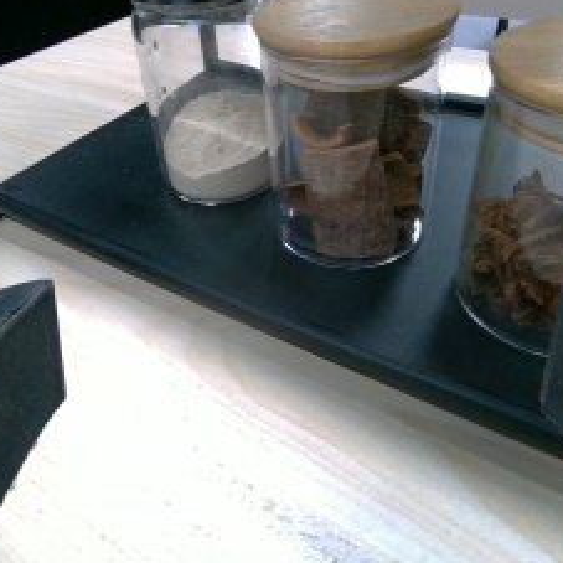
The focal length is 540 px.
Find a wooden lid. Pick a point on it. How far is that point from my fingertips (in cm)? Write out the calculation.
Where the fingertips would meet: at (292, 297), depth ≈ 11.2 cm
Wooden lid: at (360, 18), depth ≈ 16.8 cm
Forward = object depth − fingertip depth = 16.8 − 11.2 = 5.6 cm
Right of the fingertips ≈ 2.6 cm
Down from the fingertips ≈ -8.4 cm
Straight-line distance = √(forward² + right² + down²) = √(5.6² + 2.6² + (-8.4)²) = 10.4 cm
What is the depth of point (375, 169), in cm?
18.4
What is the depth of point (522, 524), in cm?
14.1
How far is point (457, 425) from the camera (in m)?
0.166
